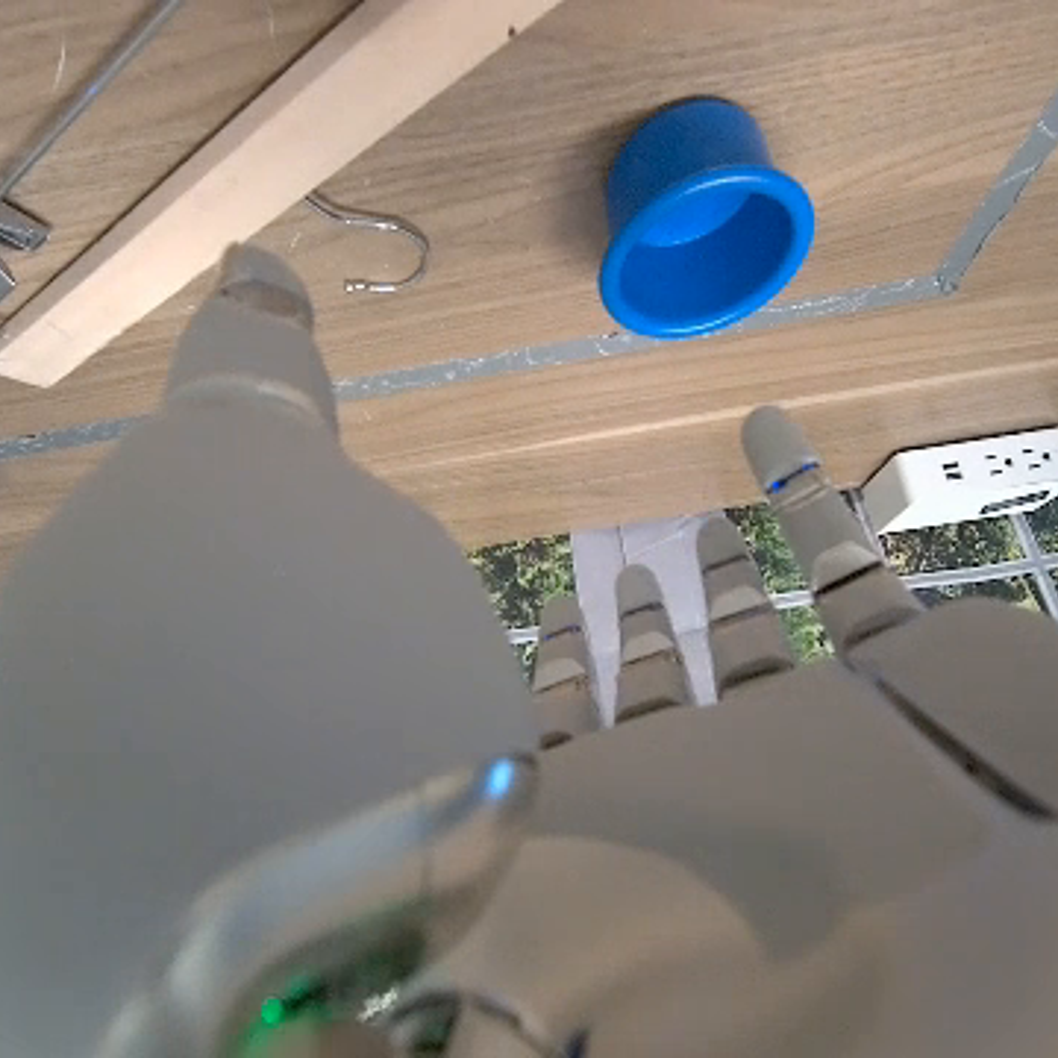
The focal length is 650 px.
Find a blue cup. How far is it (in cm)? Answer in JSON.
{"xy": [692, 142], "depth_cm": 23.2}
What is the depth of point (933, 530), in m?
0.607
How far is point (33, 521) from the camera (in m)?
0.464
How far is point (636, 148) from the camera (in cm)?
24.5
